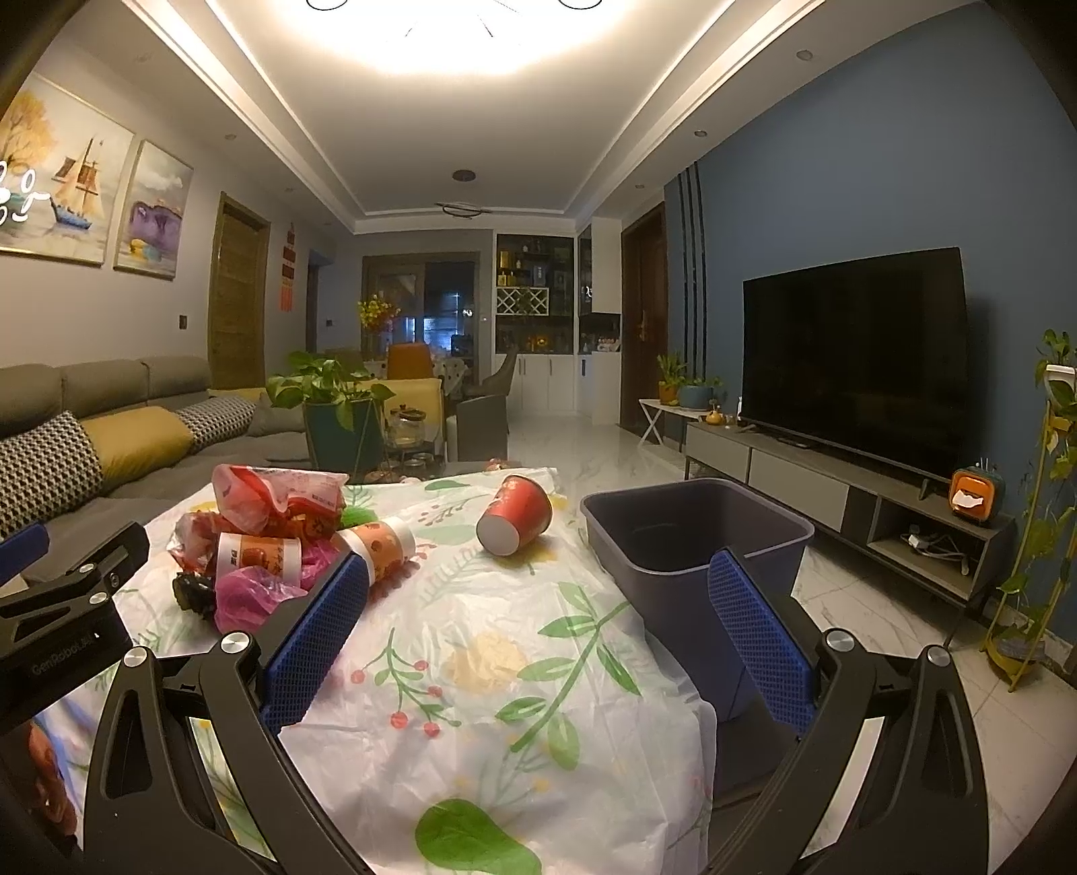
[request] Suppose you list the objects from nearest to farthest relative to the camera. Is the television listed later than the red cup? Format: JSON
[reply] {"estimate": "yes"}
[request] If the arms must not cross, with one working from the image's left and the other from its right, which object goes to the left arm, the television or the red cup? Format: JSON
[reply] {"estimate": "the red cup"}
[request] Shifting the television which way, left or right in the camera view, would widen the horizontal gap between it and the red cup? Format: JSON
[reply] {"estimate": "right"}
